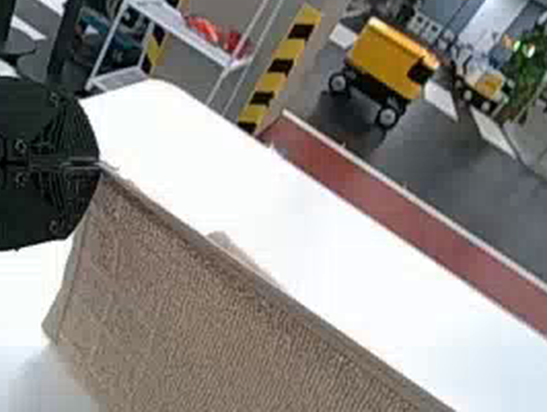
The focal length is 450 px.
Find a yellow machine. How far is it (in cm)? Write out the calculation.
Pixel: (389, 66)
Edges: (350, 52), (418, 98)
Apparent size = sqrt((418 - 350)^2 + (98 - 52)^2) = 82 px
Physical size: about 72.0 cm
Depth = focal length * physical size / apparent size = 450 * 72.0 / 82 = 395.1 cm
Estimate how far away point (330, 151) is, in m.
3.001
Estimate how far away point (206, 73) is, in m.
2.279
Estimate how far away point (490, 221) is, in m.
3.435
